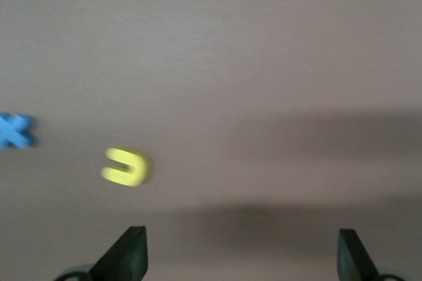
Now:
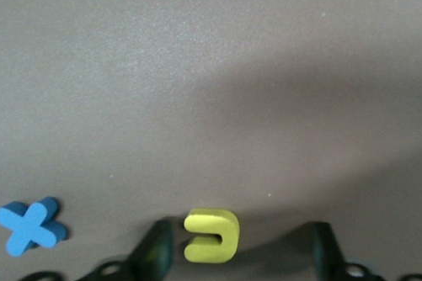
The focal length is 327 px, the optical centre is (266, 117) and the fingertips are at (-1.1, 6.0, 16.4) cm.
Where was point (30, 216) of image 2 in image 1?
[14, 124]
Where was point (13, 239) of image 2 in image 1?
out of view
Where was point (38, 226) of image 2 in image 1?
[17, 132]
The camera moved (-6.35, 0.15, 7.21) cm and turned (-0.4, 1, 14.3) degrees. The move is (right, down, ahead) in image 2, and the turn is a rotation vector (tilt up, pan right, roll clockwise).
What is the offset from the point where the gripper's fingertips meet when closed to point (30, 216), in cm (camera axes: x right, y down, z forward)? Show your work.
In image 1: (14, 124)
Lens distortion: small
Corrected for the turn = (14, 124) rotated by (0.4, -1, -14.3) degrees = (14, 185)
Parallax in y = 185 - 216 = -31 px
Pixels from centre = 185 - 117 = 68 px
Depth = (focal length · move down - pixels from centre · move ahead) / parallax = (327 · 0.15 - 68 · 7.21) / (-31) = (49.05 - 490.28) / (-31) = -441.23 / (-31) = 14.2 cm
Right of the camera ≈ -10.4 cm
Down from the camera ≈ 4.4 cm
From the fingertips = (right, down, depth) - fingertips = (-10.4, 4.4, 14.2) - (-1.1, 6.0, 16.4) = (-9.3, -1.6, -2.2) cm
Between the fingers? no
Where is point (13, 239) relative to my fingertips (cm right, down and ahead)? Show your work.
In image 1: out of view, so can't triangulate
Estimated depth ≈ 14.6 cm
Right of the camera = (x - centre x) · depth / focal length = (13 - 266) · 14.6 / 327 = -11.3 cm
Down from the camera = (y - centre y) · depth / focal length = (239 - 117) · 14.6 / 327 = 5.4 cm
From the fingertips = (right, down, depth) - fingertips = (-11.3, 5.4, 14.6) - (-1.1, 6.0, 16.4) = (-10.2, -0.6, -1.8) cm
Between the fingers? no
